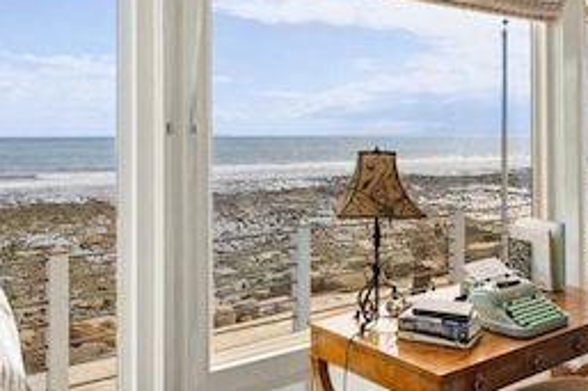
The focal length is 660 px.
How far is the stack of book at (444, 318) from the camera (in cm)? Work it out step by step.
Edges: (399, 315), (480, 326)
Real span ≈ 25.4 cm
Span in the image = √((480 - 399)² + (326 - 315)²) = 82 px
Distance = focal length × real span / span in the image = 660 × 25.4 / 82 = 204.4 cm
